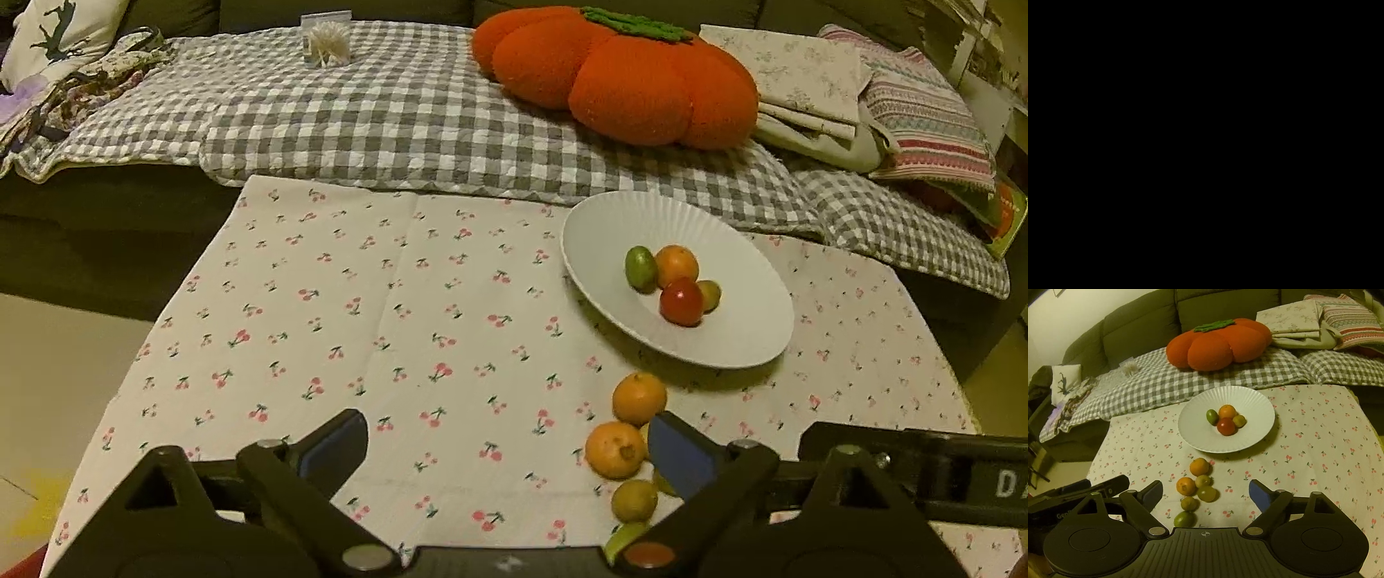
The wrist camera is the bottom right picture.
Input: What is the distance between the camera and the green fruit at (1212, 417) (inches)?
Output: approximately 14.7 inches
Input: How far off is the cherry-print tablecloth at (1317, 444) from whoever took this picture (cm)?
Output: approximately 28.5 centimeters
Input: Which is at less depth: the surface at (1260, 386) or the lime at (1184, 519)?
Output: the lime at (1184, 519)
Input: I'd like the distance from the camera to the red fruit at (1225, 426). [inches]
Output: approximately 13.6 inches
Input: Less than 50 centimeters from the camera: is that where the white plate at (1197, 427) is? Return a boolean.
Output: true
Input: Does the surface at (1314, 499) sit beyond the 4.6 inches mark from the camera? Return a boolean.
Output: false
